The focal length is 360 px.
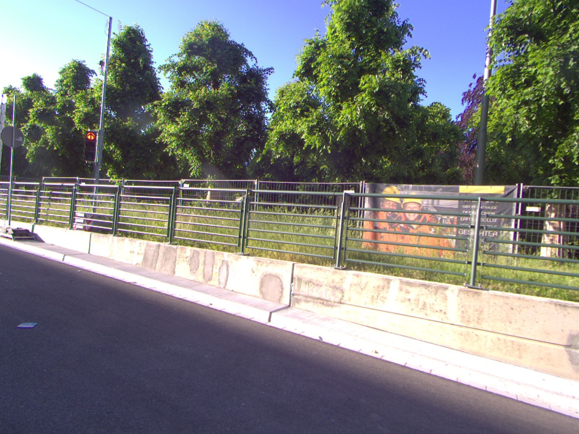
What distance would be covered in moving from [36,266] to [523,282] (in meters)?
9.24

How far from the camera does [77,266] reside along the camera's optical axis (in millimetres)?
8221

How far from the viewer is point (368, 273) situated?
5681 millimetres

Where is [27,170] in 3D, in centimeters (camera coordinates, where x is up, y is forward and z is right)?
(309, 2526, -1815)

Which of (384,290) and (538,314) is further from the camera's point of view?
(384,290)

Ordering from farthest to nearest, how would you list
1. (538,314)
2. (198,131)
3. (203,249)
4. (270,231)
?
(198,131) → (203,249) → (270,231) → (538,314)

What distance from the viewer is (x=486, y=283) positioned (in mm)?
5488

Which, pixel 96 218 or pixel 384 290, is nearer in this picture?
pixel 384 290

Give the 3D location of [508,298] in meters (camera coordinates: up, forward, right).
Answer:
(-1.00, 4.47, 2.80)

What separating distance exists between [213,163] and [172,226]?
9964 mm

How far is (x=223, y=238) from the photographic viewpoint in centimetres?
798

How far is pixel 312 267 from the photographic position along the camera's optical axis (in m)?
5.87

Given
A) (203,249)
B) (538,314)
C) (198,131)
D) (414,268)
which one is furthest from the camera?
(198,131)

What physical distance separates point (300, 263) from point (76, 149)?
22323mm

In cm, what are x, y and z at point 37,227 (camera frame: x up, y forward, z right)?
(-30, 1063, -740)

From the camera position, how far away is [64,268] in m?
7.69

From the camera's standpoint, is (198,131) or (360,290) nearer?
(360,290)

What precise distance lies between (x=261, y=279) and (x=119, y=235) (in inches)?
208

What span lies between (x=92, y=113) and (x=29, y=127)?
772cm

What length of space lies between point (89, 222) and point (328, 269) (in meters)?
7.43

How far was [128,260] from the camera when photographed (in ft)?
27.2

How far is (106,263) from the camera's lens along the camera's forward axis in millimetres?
8146

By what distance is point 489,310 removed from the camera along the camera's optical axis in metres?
4.57
